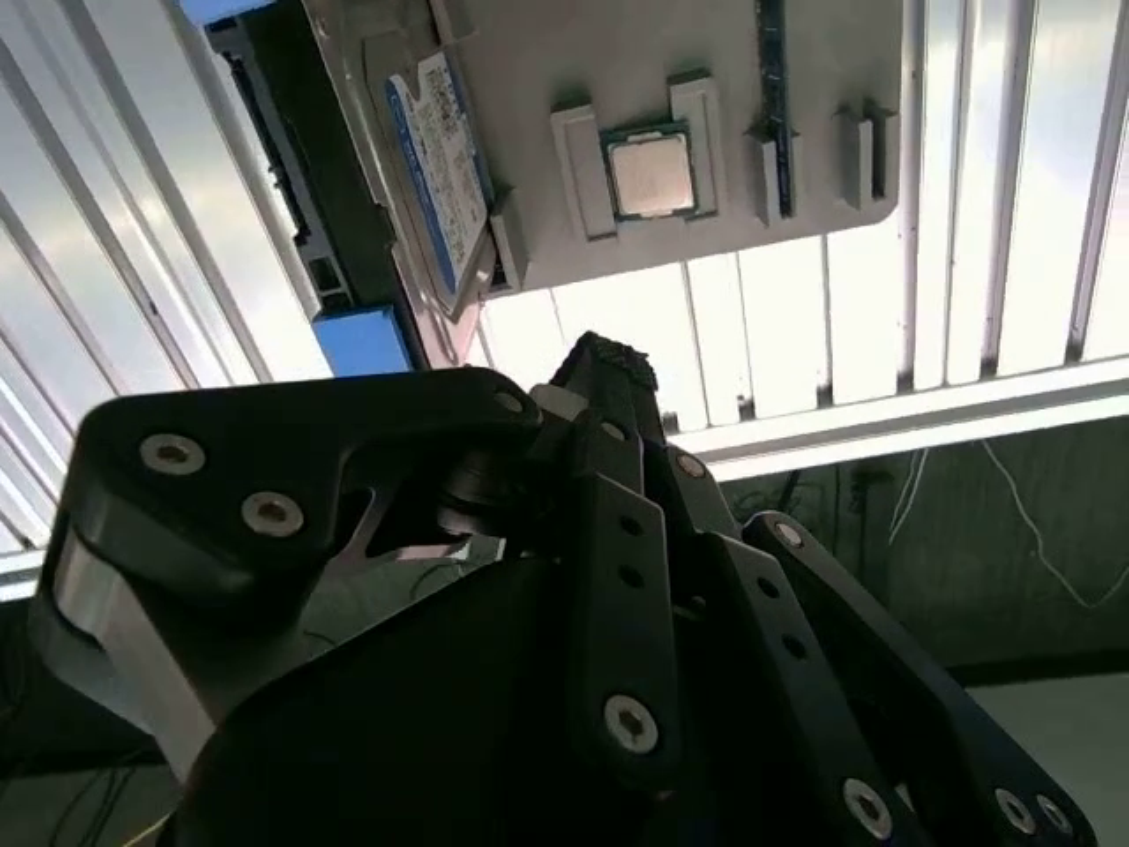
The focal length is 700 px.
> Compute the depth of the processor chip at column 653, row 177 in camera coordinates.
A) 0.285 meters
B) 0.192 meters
A)
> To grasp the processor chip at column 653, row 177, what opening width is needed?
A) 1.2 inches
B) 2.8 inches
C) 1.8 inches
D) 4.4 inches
A)
